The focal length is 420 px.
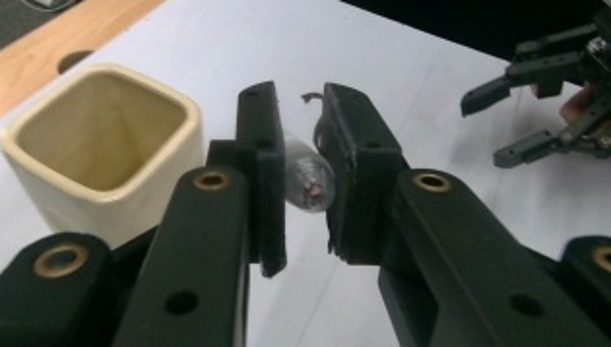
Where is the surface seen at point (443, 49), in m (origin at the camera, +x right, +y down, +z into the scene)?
(0.155, -0.141, 0.486)

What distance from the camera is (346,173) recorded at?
94 mm

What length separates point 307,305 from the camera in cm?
28.1

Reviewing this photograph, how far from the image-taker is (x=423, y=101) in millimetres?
427

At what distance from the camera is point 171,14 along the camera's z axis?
0.452m

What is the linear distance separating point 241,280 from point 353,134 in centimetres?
4.7

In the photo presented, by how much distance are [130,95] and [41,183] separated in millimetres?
77

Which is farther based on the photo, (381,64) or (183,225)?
(381,64)

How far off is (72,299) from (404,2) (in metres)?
1.192

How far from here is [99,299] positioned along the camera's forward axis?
0.194ft

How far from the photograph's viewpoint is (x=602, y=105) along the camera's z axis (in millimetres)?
310

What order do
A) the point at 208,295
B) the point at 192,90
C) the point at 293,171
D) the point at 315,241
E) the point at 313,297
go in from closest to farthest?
the point at 208,295 < the point at 293,171 < the point at 313,297 < the point at 315,241 < the point at 192,90

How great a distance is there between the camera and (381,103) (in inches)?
16.32

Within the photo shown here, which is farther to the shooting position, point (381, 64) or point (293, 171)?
point (381, 64)

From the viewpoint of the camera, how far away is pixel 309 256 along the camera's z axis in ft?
0.993

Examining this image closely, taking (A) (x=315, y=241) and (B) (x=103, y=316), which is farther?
(A) (x=315, y=241)

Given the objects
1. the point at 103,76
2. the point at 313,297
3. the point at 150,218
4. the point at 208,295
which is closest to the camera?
the point at 208,295

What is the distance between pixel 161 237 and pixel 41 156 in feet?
0.665

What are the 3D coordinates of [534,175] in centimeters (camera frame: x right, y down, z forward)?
(20.1, 0.1, 38.8)

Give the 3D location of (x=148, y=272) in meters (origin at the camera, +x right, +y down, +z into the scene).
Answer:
(-0.022, 0.014, 0.059)

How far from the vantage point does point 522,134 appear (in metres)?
0.419

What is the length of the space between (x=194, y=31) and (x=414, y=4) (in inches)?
32.45

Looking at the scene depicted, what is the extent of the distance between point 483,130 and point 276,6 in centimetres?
26.8
